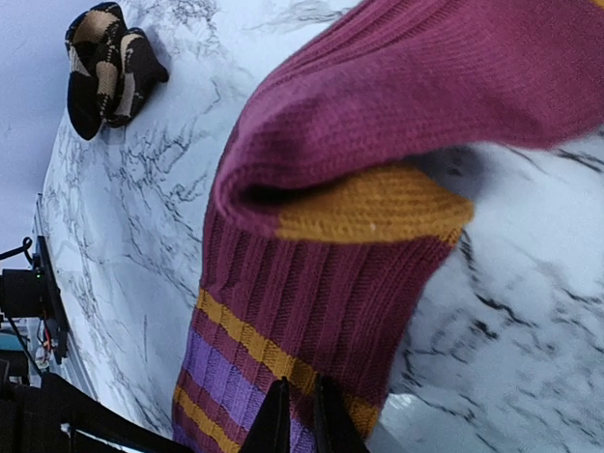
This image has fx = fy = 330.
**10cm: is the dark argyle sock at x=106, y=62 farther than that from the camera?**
Yes

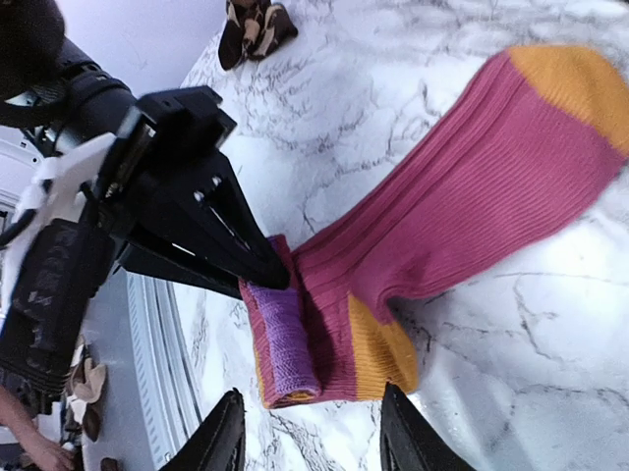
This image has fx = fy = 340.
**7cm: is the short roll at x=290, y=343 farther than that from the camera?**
Yes

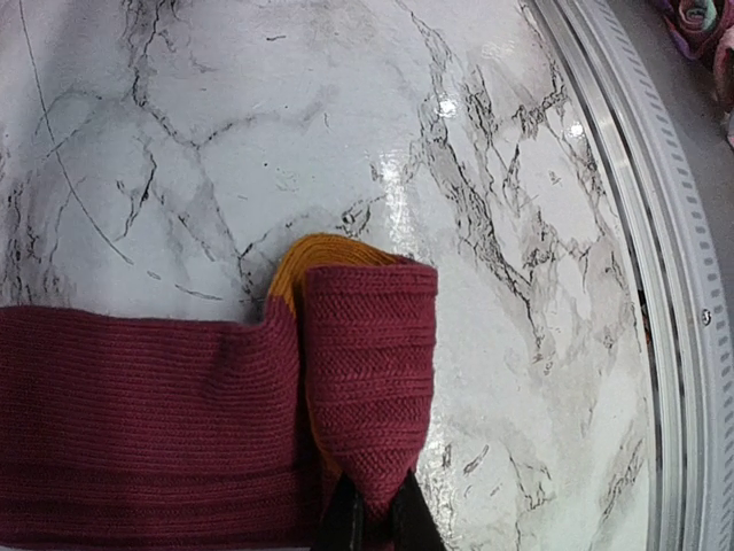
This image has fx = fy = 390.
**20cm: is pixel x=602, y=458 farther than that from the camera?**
No

